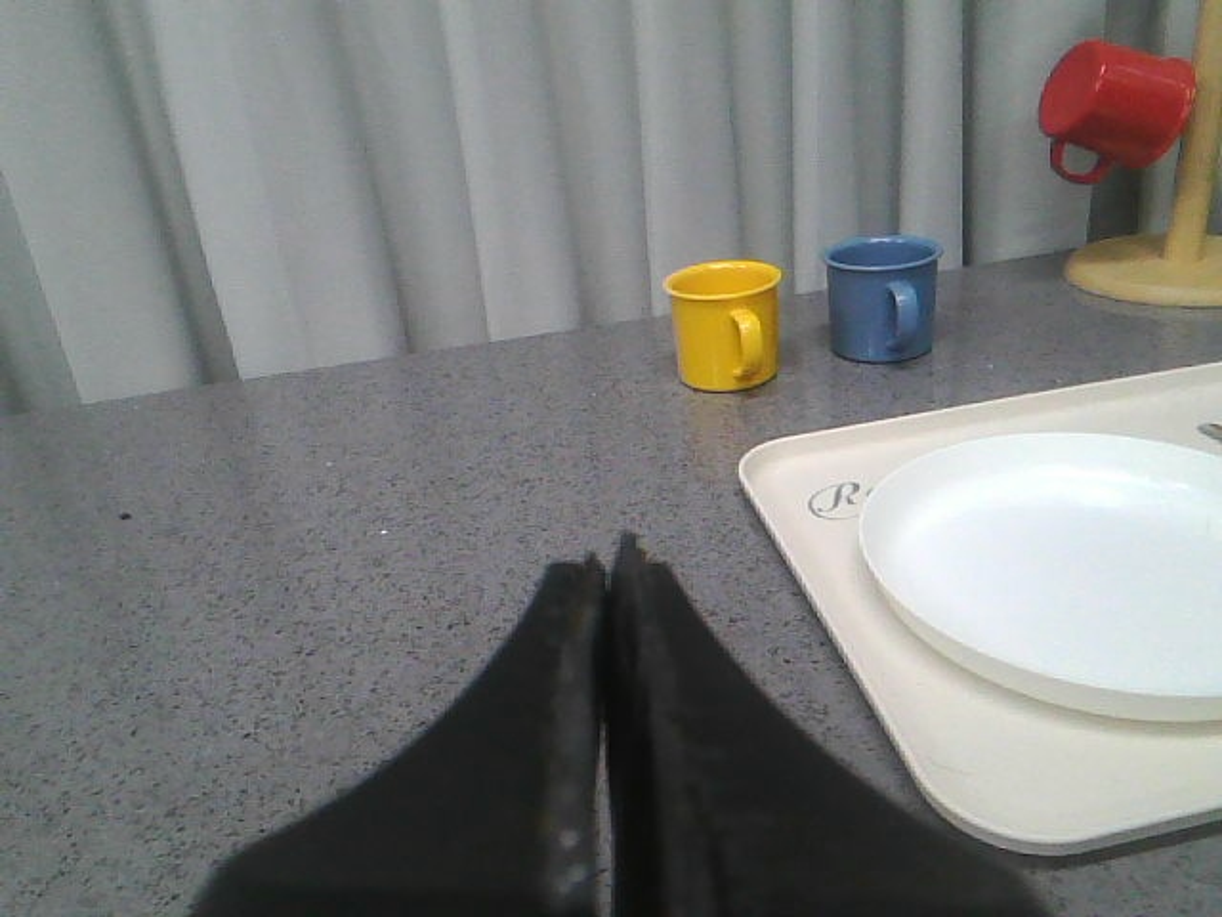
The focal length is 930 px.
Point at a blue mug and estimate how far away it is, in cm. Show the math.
Pixel: (881, 276)
Edges: (829, 298), (934, 298)
Size in the image = 934 − 829 = 105 px
Physical size ≈ 6.7 cm
Distance from the camera = focal length × physical size / size in the image = 930 × 6.7 / 105 = 59.3 cm
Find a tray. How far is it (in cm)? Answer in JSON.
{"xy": [1041, 778], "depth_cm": 30.4}
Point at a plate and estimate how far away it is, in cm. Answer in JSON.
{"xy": [1051, 558], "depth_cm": 40.8}
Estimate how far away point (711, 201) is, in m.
0.760
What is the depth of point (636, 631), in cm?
9.6
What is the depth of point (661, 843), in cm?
7.0
